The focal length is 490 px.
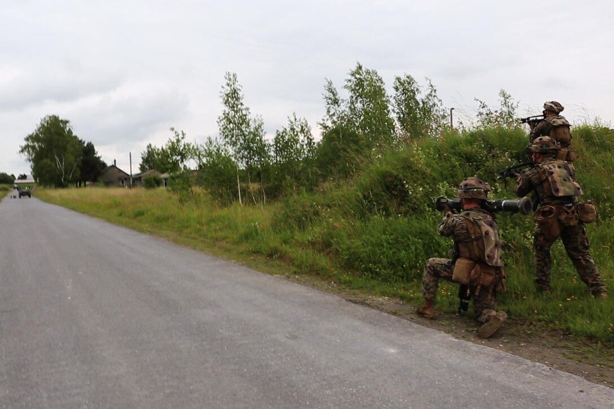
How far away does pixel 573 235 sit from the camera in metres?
5.48

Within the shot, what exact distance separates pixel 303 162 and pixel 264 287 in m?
12.1

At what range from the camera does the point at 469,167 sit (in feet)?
29.5

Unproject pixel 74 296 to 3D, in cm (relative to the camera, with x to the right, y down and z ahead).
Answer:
(-320, 126, 678)

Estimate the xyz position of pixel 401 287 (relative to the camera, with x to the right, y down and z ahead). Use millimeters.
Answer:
(1305, 1153, 6812)

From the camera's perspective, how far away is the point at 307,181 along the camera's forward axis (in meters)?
16.8

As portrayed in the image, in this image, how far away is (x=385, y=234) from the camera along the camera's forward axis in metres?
8.11

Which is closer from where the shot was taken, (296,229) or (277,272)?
(277,272)

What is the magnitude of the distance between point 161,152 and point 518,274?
60.3 ft

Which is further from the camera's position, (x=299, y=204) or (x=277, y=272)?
(x=299, y=204)

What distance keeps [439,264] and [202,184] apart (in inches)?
663

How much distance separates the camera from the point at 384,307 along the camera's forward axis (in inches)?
236

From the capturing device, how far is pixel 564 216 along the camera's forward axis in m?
5.43

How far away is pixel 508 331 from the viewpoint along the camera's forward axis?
4.91 m

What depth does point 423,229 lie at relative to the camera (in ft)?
25.3

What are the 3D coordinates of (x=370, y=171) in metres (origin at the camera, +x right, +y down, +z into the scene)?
(1.30, -0.67, 10.09)

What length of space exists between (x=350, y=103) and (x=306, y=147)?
2.50 meters

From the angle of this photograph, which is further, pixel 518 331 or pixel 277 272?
pixel 277 272

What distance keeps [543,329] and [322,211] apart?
6014 mm

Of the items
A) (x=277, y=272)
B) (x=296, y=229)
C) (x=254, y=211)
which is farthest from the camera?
(x=254, y=211)

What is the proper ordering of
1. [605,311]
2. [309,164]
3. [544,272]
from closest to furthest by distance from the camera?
[605,311] < [544,272] < [309,164]

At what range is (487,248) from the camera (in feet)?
16.1

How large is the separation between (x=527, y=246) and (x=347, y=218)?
368 centimetres
